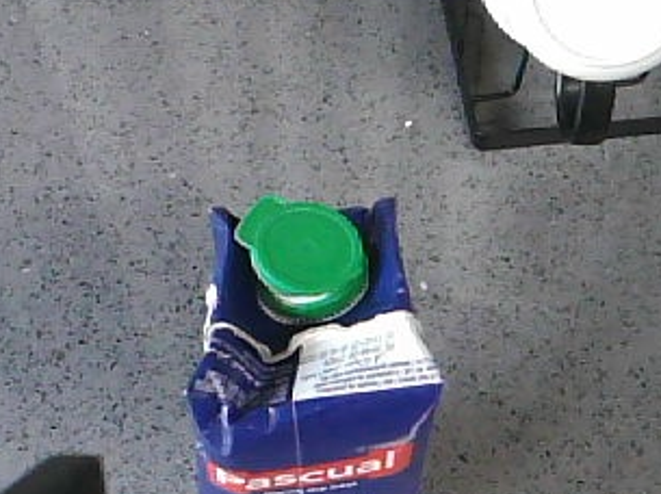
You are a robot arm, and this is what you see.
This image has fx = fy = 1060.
1. What's the camera's distance to the green cap at (302, 241) in centimetres? Round it. Just the number.
29
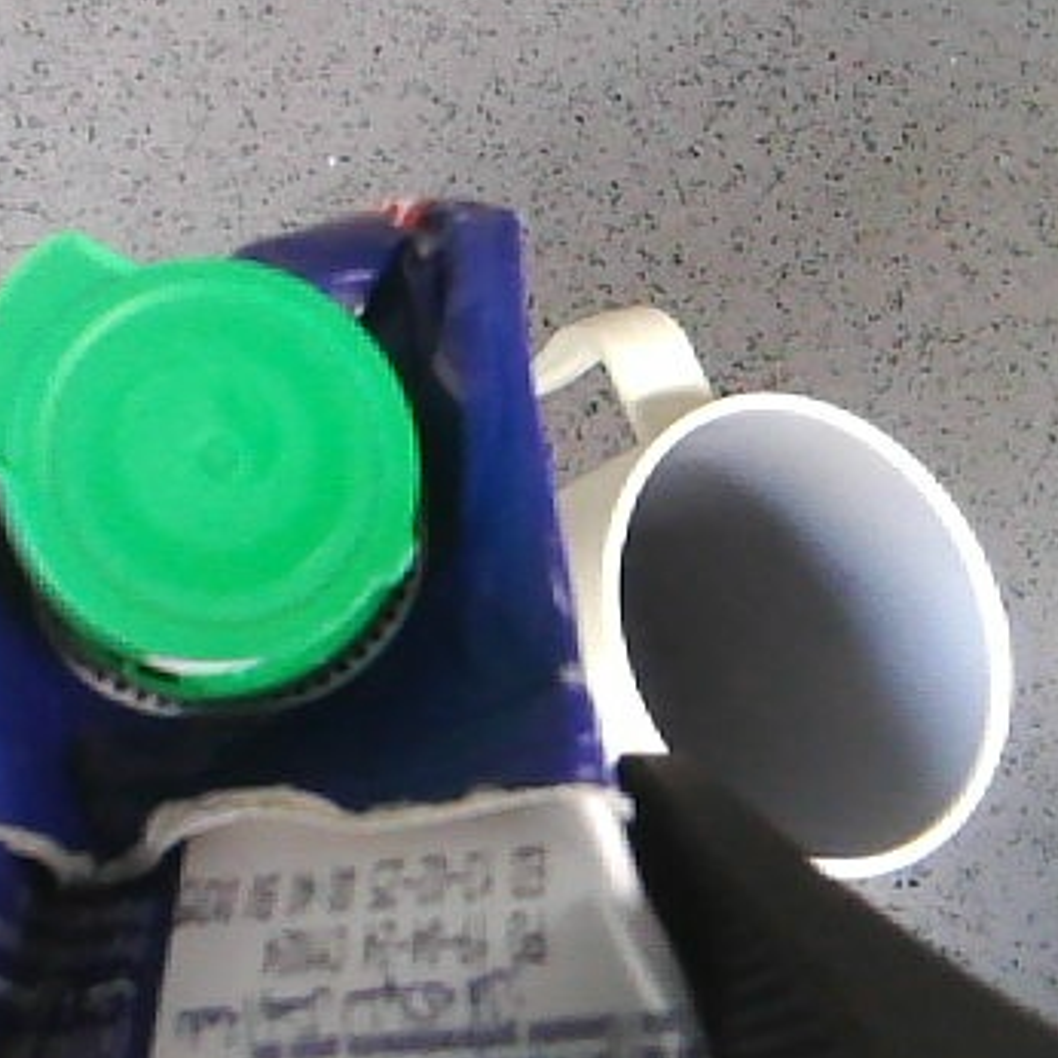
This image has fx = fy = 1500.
2. What's the camera's distance to the green cap at (188, 426) in centimetres? Round it. Just the number.
10
